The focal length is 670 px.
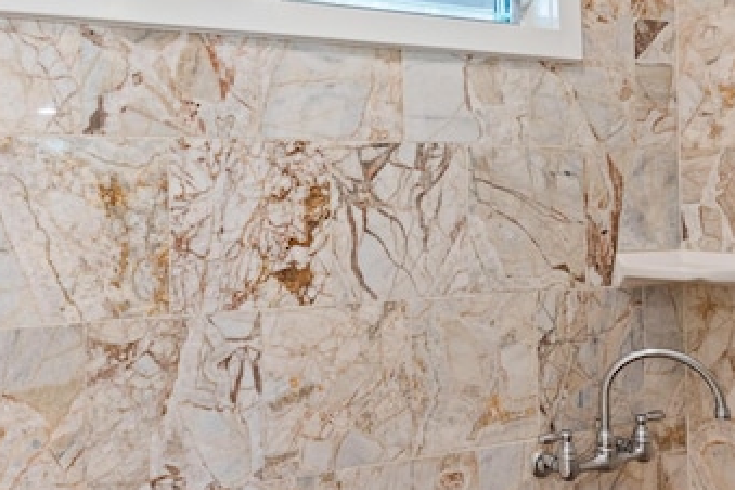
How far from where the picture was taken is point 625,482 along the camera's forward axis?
1662mm

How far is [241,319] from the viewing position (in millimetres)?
1229

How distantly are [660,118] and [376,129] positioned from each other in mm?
756

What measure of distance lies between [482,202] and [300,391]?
0.54 meters

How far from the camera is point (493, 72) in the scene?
4.76ft

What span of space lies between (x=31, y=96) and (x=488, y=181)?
92 centimetres

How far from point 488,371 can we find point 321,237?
470 millimetres

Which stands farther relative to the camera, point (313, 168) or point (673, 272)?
point (673, 272)

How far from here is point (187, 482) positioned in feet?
3.94

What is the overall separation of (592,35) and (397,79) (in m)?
0.52

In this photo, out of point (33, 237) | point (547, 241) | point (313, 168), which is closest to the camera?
point (33, 237)

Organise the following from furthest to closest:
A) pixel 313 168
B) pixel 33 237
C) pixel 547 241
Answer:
pixel 547 241
pixel 313 168
pixel 33 237

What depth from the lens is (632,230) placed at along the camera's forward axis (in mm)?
1638

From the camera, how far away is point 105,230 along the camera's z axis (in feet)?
3.64

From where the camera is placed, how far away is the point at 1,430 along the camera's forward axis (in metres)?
1.06

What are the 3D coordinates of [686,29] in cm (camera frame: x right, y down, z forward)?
(75, -52, 166)

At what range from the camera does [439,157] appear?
1.40 m

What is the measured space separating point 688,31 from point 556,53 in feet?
1.27

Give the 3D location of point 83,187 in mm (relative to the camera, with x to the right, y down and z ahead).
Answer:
(-488, -98, 1090)

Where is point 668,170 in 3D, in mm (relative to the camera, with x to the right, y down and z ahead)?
(707, -186, 1687)

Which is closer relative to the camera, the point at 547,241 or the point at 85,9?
the point at 85,9

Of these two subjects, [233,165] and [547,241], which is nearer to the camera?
[233,165]

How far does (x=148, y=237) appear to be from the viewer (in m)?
1.14
